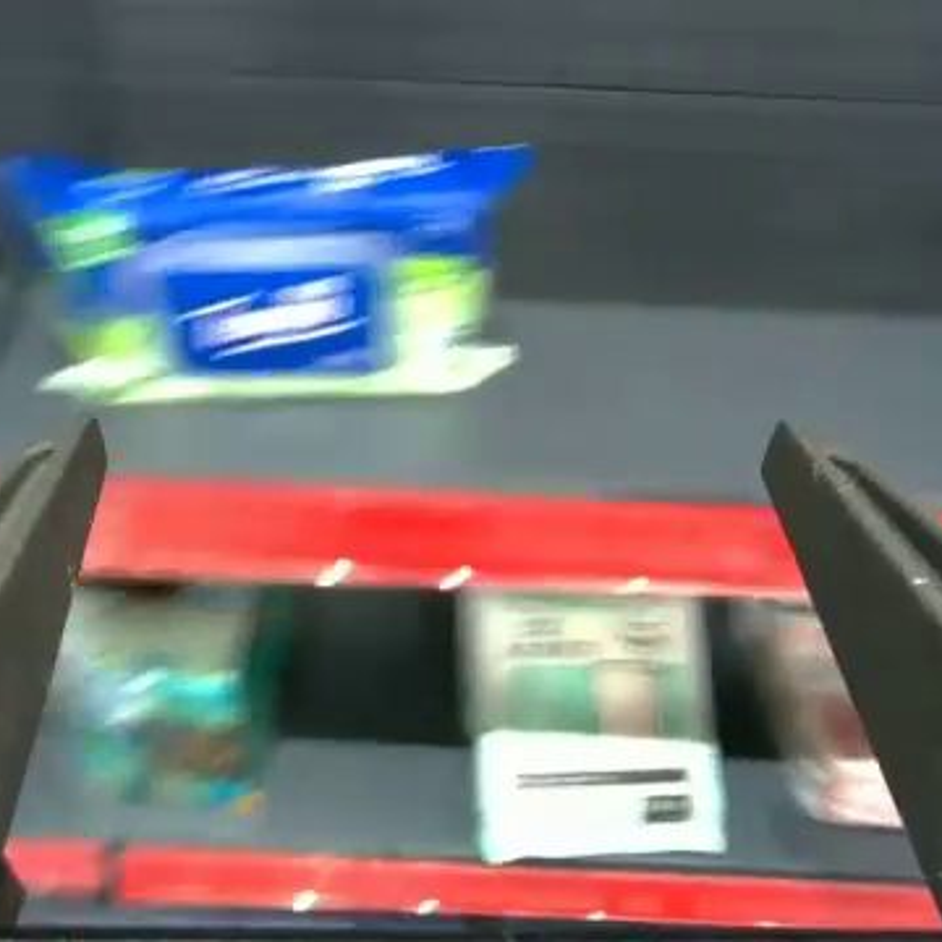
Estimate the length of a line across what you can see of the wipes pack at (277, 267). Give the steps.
Real size ~ 9.7 cm
Edges: (272, 169), (284, 396)
Apparent size = sqrt((284 - 272)**2 + (396 - 169)**2) = 227 px
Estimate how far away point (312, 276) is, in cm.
33.8
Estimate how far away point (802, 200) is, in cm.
53.9
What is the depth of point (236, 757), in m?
0.583
